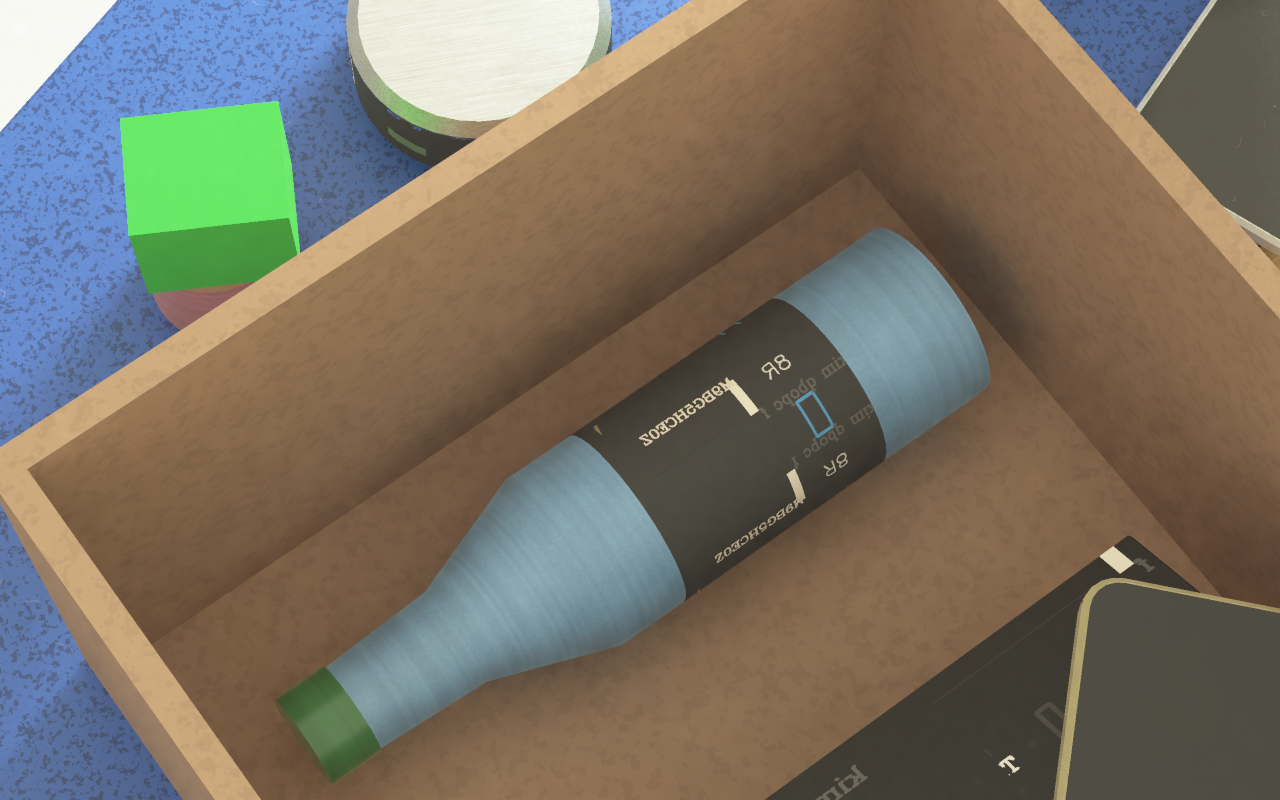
<question>Please tell me the depth of the point at x=260, y=243 as seen from the camera. I need it in centimeters. Format: JSON</question>
<answer>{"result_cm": 90.2}</answer>
<question>How far into the scene is the point at x=1085, y=331, counting from the camera? I need it in centimeters. Format: JSON</question>
<answer>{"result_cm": 89.9}</answer>
<question>How much farther off is the point at x=745, y=661 than the point at x=1268, y=785? I need it in centimeters. Format: JSON</question>
<answer>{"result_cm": 13.9}</answer>
<question>please estimate depth for the block @ x=209, y=195
I need it in centimeters. Format: JSON</question>
<answer>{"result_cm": 89.1}</answer>
<question>Could you estimate how far the bottle @ x=663, y=493 is from the camera? I need it in centimeters. Format: JSON</question>
<answer>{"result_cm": 87.7}</answer>
<question>What depth does the camera see the point at x=92, y=306 at? I need it in centimeters. Format: JSON</question>
<answer>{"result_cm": 96.5}</answer>
